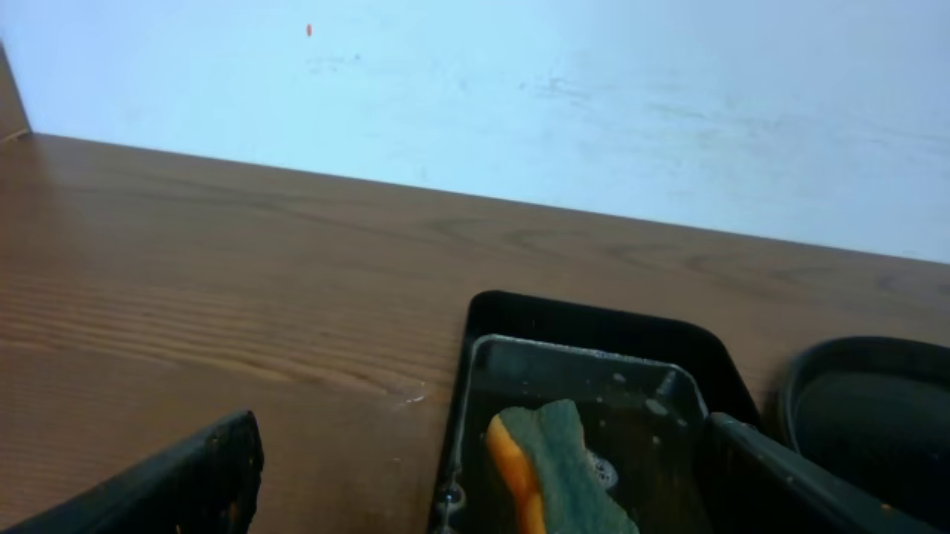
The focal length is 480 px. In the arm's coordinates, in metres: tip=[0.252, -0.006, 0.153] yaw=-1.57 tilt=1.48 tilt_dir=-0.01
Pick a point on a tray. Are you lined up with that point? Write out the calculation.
Tray: pixel (595, 321)
Where the gripper would land, going straight down: below the picture
Gap right in the picture ~ 0.109 m
Gap up in the picture ~ 0.230 m
Picture right, in the arm's axes = (cos(yaw), sin(yaw)) = (cos(-1.57), sin(-1.57)) = (0.001, -1.000)
Picture up, in the arm's axes = (-sin(yaw), cos(yaw)) = (1.000, 0.001)
Move = gap right * picture right + gap up * picture up = 0.109 * (0.001, -1.000) + 0.230 * (1.000, 0.001) = (0.230, -0.109) m
Goal = tip + move = (0.252, -0.006) + (0.230, -0.109) = (0.482, -0.115) m
Length of the move = sqrt(0.230**2 + (-0.109)**2) = 0.255 m
Lined up (within 0.02 m)? 0.255 >= 0.02, so no
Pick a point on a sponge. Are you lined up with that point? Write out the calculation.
Sponge: pixel (557, 467)
Where the gripper would land, going straight down: below the picture
Gap right in the picture ~ 0.061 m
Gap up in the picture ~ 0.096 m
Picture right, in the arm's axes = (cos(yaw), sin(yaw)) = (cos(-1.57), sin(-1.57)) = (0.001, -1.000)
Picture up, in the arm's axes = (-sin(yaw), cos(yaw)) = (1.000, 0.001)
Move = gap right * picture right + gap up * picture up = 0.061 * (0.001, -1.000) + 0.096 * (1.000, 0.001) = (0.096, -0.061) m
Goal = tip + move = (0.252, -0.006) + (0.096, -0.061) = (0.348, -0.067) m
Length of the move = sqrt(0.096**2 + (-0.061)**2) = 0.114 m
Lined up (within 0.02 m)? 0.114 >= 0.02, so no
